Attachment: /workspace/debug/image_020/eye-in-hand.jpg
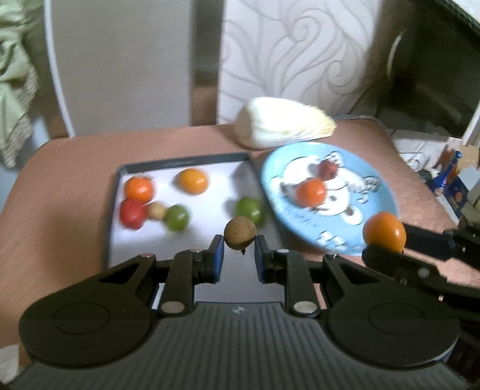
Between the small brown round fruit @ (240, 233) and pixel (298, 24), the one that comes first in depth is the small brown round fruit @ (240, 233).
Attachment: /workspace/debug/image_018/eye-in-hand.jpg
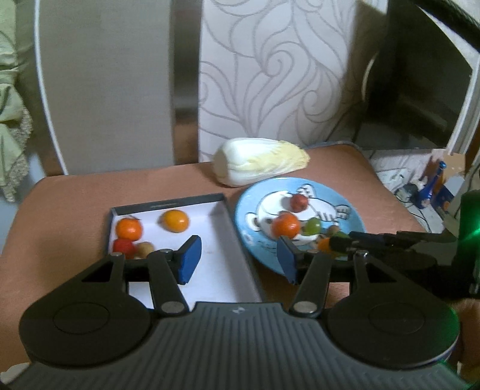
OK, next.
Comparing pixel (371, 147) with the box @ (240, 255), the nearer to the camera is the box @ (240, 255).
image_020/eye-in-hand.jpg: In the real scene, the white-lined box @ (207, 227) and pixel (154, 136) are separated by 21 centimetres, point to point.
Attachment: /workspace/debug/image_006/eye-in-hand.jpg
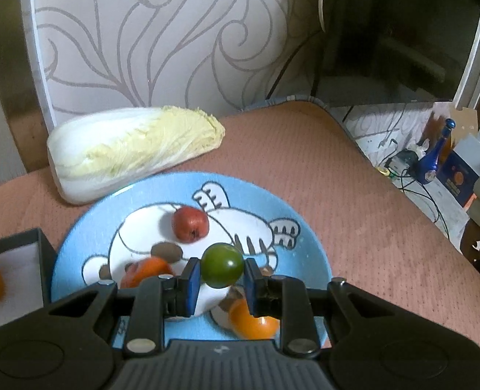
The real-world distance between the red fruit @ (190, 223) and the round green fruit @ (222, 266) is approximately 8 centimetres.
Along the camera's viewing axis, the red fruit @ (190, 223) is 21 centimetres out.
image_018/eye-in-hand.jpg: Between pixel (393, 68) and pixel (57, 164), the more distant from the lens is pixel (393, 68).
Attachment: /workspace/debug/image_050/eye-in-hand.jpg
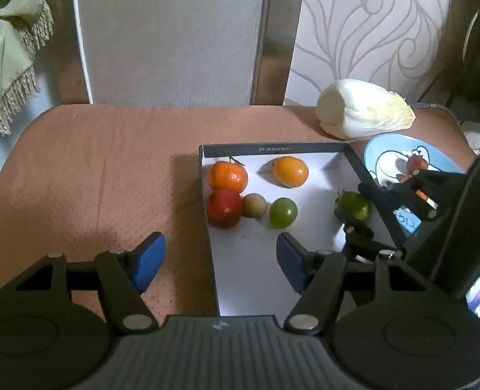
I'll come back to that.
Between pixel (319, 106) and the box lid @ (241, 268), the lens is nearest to the box lid @ (241, 268).
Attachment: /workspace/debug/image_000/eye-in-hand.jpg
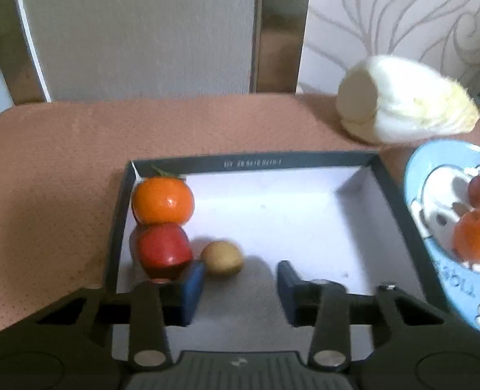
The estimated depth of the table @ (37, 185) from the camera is 22 centimetres.
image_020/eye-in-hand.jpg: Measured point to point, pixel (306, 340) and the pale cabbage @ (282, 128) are 31 centimetres apart.
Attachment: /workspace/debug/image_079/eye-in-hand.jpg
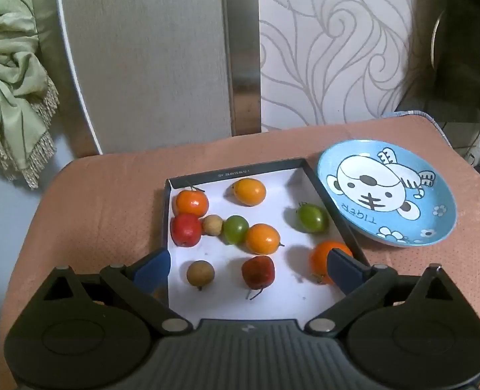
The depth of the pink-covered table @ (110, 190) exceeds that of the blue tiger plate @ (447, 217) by 10 centimetres.
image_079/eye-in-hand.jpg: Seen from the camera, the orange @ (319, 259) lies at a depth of 20 centimetres.
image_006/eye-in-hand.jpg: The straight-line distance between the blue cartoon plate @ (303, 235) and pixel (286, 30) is 40 centimetres.
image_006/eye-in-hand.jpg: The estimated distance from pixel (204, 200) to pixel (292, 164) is 13 centimetres.
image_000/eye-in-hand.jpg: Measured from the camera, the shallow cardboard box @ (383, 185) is 19 centimetres away.
